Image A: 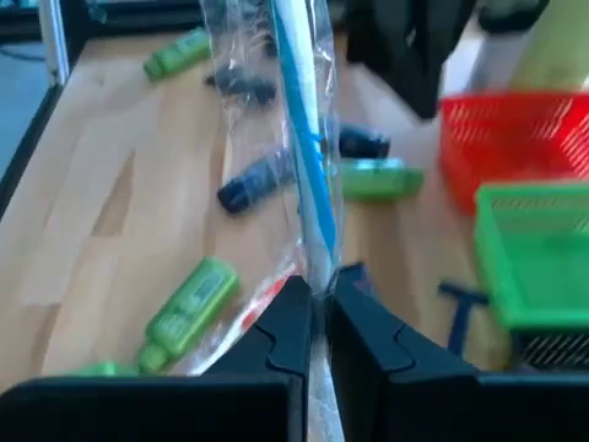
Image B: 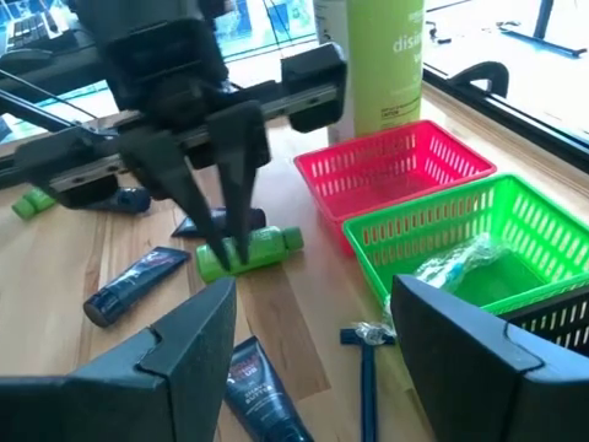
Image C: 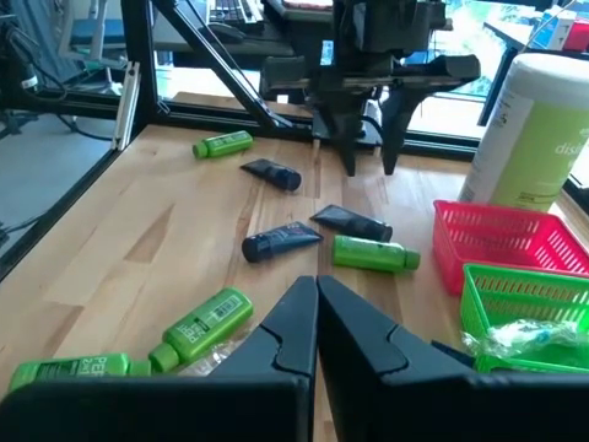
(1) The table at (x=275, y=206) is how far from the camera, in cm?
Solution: 53.7
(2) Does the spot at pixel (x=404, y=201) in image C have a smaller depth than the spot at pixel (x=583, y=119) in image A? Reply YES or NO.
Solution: NO.
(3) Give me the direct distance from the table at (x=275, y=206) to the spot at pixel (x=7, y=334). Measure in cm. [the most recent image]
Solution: 32.4
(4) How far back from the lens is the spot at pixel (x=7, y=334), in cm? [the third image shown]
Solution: 33.4
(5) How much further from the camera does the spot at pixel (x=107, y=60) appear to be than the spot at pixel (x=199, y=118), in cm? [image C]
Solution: 146.3
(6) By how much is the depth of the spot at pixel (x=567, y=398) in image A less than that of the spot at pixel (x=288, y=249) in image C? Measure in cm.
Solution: 42.3
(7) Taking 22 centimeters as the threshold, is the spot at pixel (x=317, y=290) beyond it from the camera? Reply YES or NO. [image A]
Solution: NO.
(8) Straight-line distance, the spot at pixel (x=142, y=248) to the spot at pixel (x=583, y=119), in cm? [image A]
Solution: 43.9
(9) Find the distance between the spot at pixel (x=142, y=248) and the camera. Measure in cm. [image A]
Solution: 36.7
